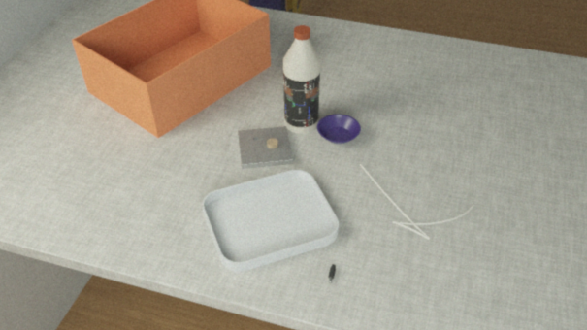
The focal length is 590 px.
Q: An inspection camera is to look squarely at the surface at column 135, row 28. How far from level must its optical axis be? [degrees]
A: 0
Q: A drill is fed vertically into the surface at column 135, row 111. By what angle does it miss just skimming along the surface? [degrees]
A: 0
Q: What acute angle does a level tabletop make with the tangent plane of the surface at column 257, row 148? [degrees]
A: 0
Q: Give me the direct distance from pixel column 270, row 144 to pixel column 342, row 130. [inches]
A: 6.1
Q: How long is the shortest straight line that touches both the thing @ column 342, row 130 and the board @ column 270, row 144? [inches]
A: 2.3
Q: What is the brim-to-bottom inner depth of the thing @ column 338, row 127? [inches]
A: 0.7
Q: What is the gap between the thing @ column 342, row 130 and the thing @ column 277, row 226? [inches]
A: 3.7
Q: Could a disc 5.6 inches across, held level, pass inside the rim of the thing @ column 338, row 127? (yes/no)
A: No
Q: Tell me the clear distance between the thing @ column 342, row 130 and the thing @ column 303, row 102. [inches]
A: 0.3
